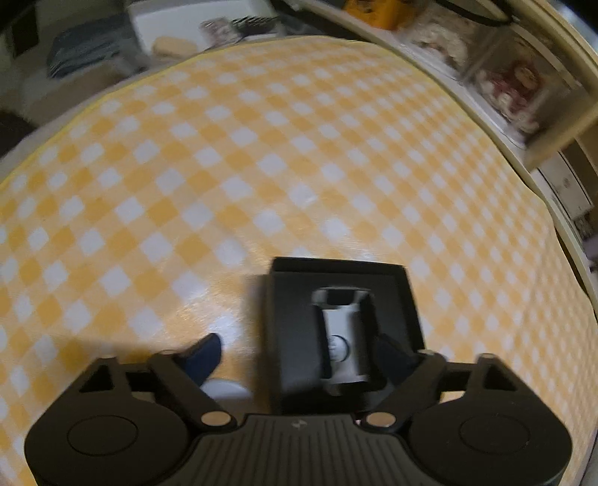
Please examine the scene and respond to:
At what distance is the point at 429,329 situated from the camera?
237 mm

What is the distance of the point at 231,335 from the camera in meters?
0.188

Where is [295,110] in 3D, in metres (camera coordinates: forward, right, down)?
(0.259, -0.004, -0.171)

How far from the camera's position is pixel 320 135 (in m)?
0.259

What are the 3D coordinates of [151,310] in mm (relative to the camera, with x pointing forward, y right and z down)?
(175, -104, 27)

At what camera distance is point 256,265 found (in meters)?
0.207

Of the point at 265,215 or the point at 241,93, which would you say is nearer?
the point at 265,215

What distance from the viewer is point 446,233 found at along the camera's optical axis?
271 mm

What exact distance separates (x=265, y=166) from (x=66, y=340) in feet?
0.715

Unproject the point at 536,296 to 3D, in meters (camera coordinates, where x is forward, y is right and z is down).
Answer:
(0.296, 0.347, 0.035)

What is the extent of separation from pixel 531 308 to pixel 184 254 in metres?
0.428

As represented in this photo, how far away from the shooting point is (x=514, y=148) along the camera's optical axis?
0.366 metres

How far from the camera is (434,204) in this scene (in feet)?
0.908

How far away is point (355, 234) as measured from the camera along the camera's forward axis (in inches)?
9.40

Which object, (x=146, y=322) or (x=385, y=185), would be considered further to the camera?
(x=385, y=185)

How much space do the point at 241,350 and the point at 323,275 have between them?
78 millimetres

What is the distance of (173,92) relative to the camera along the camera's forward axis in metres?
0.223

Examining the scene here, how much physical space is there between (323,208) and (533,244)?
13.61 inches

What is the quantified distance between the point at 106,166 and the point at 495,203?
46.7 centimetres

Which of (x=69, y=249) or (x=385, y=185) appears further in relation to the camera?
(x=385, y=185)

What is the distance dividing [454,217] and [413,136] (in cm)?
11.5

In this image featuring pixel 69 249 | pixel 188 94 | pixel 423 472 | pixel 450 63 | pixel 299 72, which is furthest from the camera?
pixel 450 63

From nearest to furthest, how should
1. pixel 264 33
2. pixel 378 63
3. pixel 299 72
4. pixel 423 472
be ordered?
pixel 423 472
pixel 299 72
pixel 378 63
pixel 264 33
